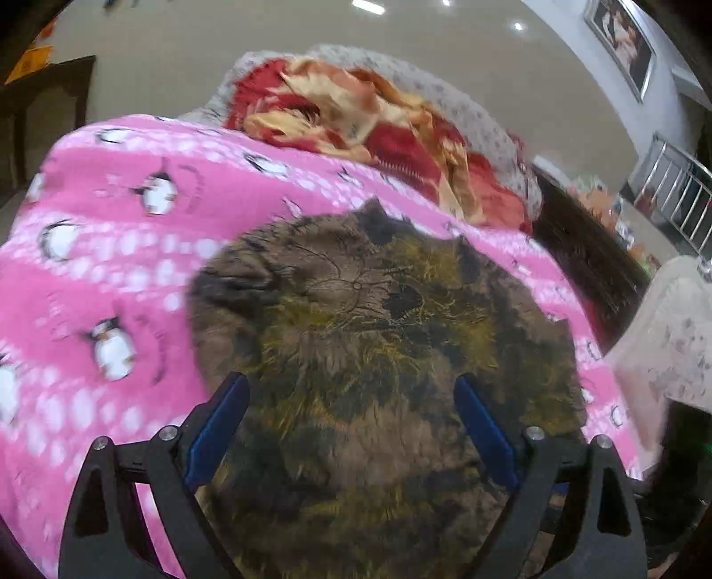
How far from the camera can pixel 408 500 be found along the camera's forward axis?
0.131 metres

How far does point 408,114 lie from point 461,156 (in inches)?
8.34

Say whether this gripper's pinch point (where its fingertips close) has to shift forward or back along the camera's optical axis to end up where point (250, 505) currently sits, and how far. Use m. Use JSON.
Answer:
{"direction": "back", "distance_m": 0.029}

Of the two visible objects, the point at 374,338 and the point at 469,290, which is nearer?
the point at 374,338

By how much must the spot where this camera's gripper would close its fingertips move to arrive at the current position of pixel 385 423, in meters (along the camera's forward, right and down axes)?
(0.035, 0.022, 0.047)

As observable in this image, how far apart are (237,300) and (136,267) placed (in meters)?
0.095

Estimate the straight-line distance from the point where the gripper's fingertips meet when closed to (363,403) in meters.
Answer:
0.054

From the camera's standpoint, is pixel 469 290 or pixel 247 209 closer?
pixel 247 209

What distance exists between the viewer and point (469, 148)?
788 millimetres

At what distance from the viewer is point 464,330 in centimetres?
23.8

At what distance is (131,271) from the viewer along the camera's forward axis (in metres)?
0.158

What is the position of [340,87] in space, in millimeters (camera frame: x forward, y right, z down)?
(486, -26, -480)

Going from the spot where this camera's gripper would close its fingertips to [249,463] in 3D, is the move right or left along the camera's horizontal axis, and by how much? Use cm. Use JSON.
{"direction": "left", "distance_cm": 5.4}

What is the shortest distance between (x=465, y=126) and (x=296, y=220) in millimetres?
873

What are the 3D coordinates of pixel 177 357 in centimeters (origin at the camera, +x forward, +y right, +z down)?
(15.0, -11.4, 3.9)

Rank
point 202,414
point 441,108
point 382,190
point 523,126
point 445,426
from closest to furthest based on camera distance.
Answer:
1. point 202,414
2. point 445,426
3. point 382,190
4. point 441,108
5. point 523,126

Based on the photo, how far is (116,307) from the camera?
0.463ft

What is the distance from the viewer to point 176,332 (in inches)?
6.27

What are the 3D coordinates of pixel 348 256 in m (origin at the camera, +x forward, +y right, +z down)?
(0.227, -0.003, -0.035)

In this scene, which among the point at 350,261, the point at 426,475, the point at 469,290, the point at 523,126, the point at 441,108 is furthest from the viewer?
the point at 523,126

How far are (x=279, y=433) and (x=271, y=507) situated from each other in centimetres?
4.4

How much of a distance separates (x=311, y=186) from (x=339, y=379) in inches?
7.12

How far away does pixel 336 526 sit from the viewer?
109mm

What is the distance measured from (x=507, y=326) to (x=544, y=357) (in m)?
0.083

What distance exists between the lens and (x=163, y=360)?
0.470ft

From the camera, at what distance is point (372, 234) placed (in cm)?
23.8

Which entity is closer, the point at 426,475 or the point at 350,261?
the point at 426,475
